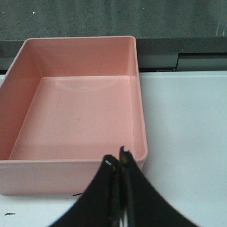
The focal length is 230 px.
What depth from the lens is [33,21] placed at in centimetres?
59.8

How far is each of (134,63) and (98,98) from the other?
0.403 feet

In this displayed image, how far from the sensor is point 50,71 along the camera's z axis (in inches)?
22.23

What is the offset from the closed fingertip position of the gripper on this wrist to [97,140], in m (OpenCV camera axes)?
(-0.033, 0.021, 0.319)

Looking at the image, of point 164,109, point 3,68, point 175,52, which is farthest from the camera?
point 3,68

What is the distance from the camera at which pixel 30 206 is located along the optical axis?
0.355 m

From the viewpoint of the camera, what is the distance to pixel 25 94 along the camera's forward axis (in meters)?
0.487

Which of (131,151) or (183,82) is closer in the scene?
(131,151)

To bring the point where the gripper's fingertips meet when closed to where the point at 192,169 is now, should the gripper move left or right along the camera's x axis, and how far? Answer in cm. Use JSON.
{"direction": "right", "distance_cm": 12.7}

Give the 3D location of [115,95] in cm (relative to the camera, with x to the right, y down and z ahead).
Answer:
(0.5, -4.1, 52.4)

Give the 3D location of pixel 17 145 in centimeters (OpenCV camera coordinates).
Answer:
(-17.6, 5.9, 43.3)

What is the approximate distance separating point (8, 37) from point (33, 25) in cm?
7.4

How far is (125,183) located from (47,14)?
2.110 ft

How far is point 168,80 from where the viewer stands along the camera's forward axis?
0.558 meters

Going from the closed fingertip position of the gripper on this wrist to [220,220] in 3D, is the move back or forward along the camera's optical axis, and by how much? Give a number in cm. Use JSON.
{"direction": "forward", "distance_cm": 21.6}

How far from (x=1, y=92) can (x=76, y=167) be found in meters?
0.201

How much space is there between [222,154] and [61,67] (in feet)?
1.284

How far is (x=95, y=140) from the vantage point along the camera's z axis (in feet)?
1.428

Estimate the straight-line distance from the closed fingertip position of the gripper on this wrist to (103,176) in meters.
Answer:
0.028

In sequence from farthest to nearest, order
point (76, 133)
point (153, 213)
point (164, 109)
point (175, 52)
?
1. point (175, 52)
2. point (164, 109)
3. point (76, 133)
4. point (153, 213)

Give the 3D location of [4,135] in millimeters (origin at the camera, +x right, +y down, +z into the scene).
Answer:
(-185, 38, 400)

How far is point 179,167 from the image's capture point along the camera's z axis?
39.4cm

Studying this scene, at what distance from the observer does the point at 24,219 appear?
1.125ft

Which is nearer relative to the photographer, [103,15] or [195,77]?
[195,77]

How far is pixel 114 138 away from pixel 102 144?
0.025m

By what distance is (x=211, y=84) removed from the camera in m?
0.543

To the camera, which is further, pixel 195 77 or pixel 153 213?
pixel 195 77
